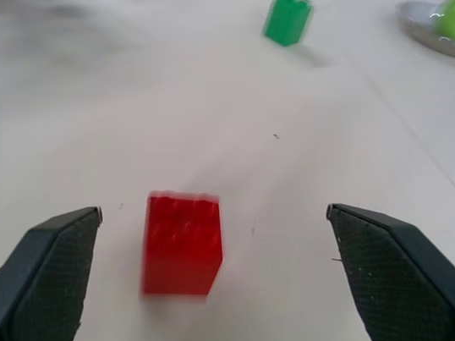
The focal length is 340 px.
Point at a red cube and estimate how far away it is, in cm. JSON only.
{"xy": [182, 243], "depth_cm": 13.2}
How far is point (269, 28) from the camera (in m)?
0.366
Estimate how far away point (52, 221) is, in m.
0.084
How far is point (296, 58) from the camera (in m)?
0.353
